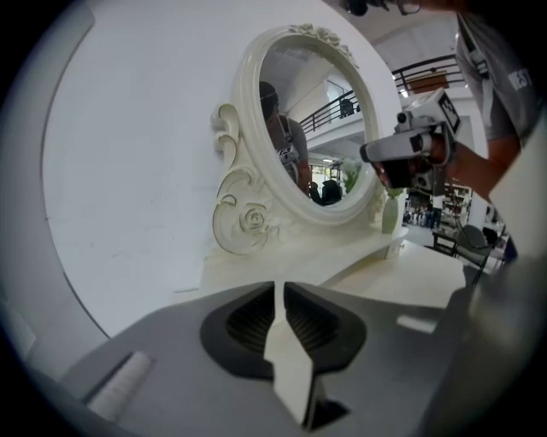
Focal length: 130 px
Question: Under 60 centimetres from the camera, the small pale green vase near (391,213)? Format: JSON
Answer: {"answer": true}

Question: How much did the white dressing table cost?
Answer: The photo doesn't show a price, so I can't tell what it cost.

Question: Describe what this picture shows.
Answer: A wide-angle view from a gripper shows a white carved vanity with an oval mirror, a person at the right with a handheld device, and a room with chairs and shelves behind.

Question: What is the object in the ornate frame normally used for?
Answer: It is a mirror, normally used for looking at your own reflection.

